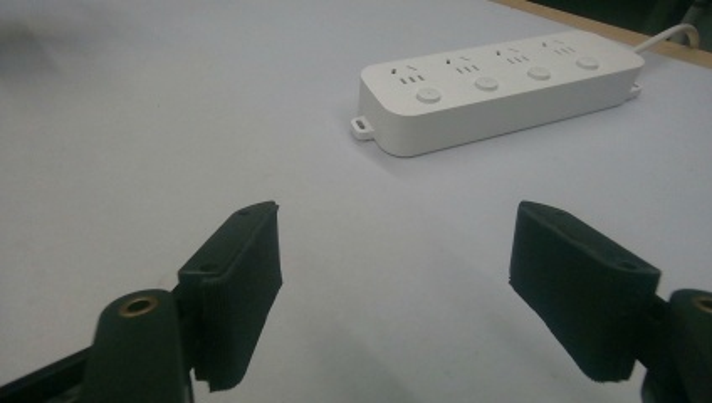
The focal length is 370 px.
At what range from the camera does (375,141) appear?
9.54 inches

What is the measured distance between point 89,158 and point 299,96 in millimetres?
145

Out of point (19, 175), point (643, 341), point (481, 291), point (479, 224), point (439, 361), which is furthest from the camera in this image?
point (19, 175)

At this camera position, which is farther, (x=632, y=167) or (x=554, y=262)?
(x=632, y=167)

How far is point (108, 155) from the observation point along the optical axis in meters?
0.23

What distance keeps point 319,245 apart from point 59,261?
125 mm

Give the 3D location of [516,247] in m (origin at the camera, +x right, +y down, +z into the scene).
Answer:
(0.042, 0.012, 0.095)

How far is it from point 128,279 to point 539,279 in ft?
0.56

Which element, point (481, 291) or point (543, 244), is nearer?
point (543, 244)

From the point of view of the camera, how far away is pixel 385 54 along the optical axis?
33.1 cm

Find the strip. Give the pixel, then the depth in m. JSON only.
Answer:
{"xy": [504, 83], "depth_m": 0.235}

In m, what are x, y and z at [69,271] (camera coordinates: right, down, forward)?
(-0.135, 0.033, 0.171)

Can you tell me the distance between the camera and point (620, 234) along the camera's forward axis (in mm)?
190

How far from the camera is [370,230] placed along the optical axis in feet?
0.62

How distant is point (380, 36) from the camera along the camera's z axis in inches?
14.20

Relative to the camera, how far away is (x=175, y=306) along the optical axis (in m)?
0.06

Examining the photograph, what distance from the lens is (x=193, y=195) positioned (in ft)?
0.68
